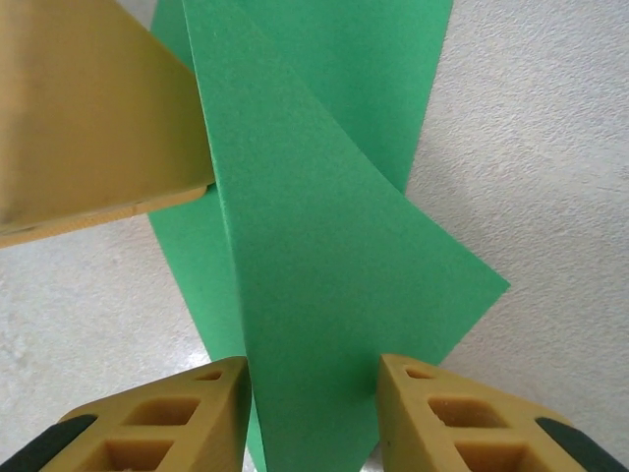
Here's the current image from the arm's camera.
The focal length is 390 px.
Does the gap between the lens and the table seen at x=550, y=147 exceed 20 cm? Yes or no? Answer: No
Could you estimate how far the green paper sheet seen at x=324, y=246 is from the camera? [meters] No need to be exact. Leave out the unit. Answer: 0.08
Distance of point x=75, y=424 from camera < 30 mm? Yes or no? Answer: No
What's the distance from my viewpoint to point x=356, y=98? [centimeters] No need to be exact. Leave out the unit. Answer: 11
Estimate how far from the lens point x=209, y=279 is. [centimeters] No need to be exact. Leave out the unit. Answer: 12
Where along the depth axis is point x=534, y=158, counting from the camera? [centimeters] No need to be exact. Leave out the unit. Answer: 9
